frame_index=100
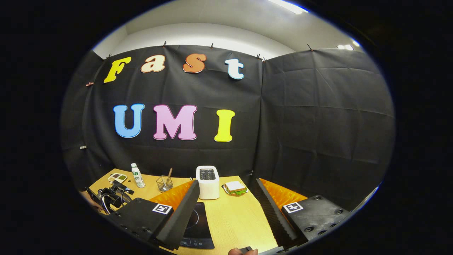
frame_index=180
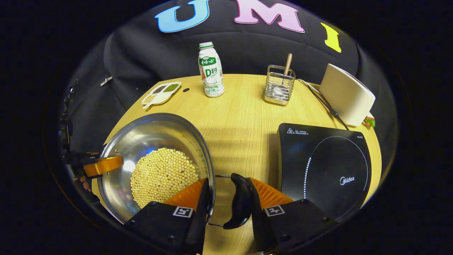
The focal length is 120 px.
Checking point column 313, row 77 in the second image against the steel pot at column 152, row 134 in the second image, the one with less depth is the steel pot at column 152, row 134 in the second image.
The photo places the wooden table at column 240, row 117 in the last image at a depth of 0.291 meters.
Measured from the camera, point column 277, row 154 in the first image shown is 0.908 meters away.
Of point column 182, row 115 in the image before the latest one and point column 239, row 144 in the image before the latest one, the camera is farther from point column 239, row 144 in the image before the latest one.
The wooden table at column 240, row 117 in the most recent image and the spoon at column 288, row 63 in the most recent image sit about 0.262 meters from each other.
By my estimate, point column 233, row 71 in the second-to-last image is 1.039 meters from the camera.
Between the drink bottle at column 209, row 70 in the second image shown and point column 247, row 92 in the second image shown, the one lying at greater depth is point column 247, row 92 in the second image shown.
